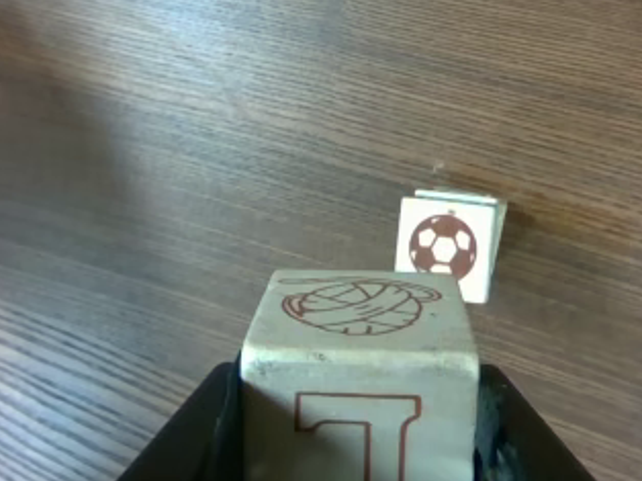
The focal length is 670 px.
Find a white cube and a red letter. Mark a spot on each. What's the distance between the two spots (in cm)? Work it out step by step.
White cube: pixel (360, 348), depth: about 8.5 cm
Red letter: pixel (375, 412), depth: about 8.4 cm
Offset in the image plane: about 0.8 cm
Depth offset = 8.5 - 8.4 = 0.1 cm
Distance = sqrt(offset in the image plane^2 + depth offset^2) = sqrt(0.8^2 + 0.1^2) = 0.8 cm
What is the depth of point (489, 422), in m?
0.079
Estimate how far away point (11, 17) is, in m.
0.351
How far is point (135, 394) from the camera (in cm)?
32.7
